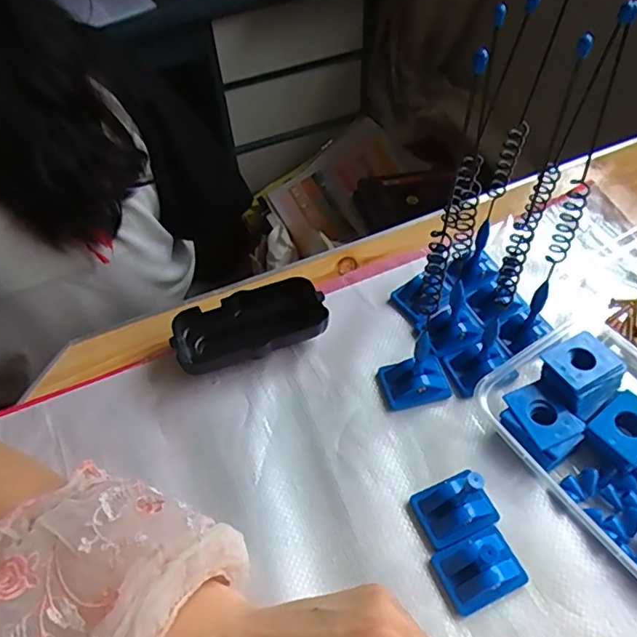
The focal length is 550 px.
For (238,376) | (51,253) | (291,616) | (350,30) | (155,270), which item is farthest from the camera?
(350,30)

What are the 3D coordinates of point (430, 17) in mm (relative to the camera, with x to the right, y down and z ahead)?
(220, -594, 1068)

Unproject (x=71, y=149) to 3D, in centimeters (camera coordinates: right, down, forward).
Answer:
(-26.4, -18.1, 58.5)

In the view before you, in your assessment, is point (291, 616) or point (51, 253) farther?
point (51, 253)

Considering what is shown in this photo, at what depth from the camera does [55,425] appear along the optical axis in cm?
38.1

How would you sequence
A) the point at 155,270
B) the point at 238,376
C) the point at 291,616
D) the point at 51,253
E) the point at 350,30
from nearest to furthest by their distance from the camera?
the point at 291,616 < the point at 238,376 < the point at 51,253 < the point at 155,270 < the point at 350,30

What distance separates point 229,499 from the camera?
341 mm

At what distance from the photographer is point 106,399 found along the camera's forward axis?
0.395m

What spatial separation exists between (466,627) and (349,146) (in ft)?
3.528

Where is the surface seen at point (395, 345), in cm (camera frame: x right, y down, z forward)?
(5.8, 2.0, 40.7)

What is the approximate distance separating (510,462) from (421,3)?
3.244ft

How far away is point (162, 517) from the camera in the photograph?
10.52 inches

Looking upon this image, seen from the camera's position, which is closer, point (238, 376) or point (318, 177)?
point (238, 376)

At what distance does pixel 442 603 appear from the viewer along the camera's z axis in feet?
0.991

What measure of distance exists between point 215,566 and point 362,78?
1195 millimetres

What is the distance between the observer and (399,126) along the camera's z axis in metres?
1.270

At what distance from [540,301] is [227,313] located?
22.8cm

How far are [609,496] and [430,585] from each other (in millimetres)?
122

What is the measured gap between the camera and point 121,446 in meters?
0.370

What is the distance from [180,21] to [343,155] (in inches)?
15.91

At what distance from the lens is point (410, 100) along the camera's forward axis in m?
1.231

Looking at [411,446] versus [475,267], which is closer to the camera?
[411,446]

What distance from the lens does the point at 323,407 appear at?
0.379 metres
